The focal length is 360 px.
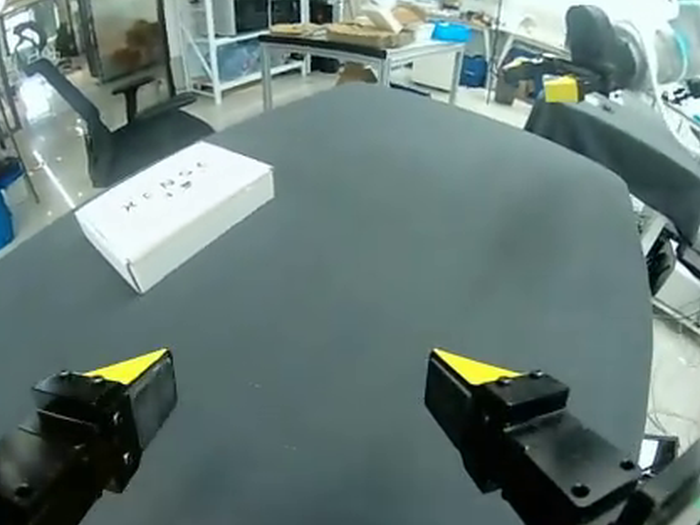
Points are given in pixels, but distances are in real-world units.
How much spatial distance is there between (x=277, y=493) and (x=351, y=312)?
0.163 m

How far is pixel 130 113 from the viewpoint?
4.416 ft

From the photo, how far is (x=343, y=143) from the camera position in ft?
1.757

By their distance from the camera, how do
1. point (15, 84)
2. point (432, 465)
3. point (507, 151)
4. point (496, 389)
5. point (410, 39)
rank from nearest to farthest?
point (496, 389)
point (432, 465)
point (507, 151)
point (410, 39)
point (15, 84)

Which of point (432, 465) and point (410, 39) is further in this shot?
point (410, 39)

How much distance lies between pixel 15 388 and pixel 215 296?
0.223 meters

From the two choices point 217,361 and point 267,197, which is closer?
point 217,361

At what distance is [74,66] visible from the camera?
2.553 metres

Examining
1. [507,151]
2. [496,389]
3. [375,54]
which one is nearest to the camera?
[496,389]

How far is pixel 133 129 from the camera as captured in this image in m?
1.157

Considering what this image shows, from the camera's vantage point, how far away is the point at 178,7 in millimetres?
2158

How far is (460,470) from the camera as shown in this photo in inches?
8.20

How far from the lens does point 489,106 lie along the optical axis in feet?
9.970

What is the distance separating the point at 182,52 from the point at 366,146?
9.844 feet

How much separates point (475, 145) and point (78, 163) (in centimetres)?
258.9

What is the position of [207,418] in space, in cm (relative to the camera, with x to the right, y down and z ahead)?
(-9.8, 11.5, 22.3)

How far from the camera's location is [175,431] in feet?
0.692

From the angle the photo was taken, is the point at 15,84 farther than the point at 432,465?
Yes

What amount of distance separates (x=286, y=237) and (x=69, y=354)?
0.251 m

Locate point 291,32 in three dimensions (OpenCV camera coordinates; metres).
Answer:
(-0.255, -1.126, 1.453)

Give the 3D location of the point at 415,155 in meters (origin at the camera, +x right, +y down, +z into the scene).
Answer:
(0.104, -0.163, 0.524)

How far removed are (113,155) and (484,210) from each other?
1326 mm

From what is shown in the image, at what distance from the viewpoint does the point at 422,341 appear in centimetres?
28.7
